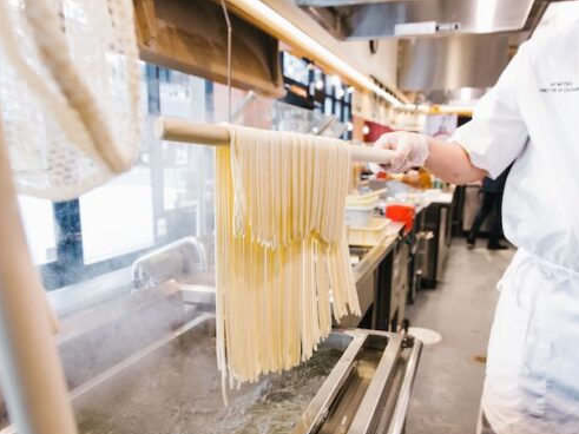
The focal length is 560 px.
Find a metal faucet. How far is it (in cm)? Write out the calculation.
Location: (170, 263)
Edges: (132, 277), (205, 249)
Apparent span = sqrt((205 - 132)^2 + (277 - 249)^2) = 78 px
Physical span: about 20.0 cm
Distance = focal length * physical span / apparent span = 560 * 20.0 / 78 = 143.6 cm
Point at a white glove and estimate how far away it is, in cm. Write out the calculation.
Location: (403, 150)
Edges: (374, 146), (428, 151)
Apparent span = sqrt((428 - 374)^2 + (151 - 146)^2) = 54 px
Physical span: about 9.9 cm
Distance = focal length * physical span / apparent span = 560 * 9.9 / 54 = 102.7 cm
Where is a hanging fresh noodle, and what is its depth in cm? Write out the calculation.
Location: (278, 250)
Edges: (267, 373), (288, 135)
Apparent span = sqrt((288 - 267)^2 + (373 - 135)^2) = 239 px
Physical span: about 34.6 cm
Distance = focal length * physical span / apparent span = 560 * 34.6 / 239 = 81.1 cm
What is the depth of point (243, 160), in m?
0.697
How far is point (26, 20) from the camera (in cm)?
39.1
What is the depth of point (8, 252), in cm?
32.4
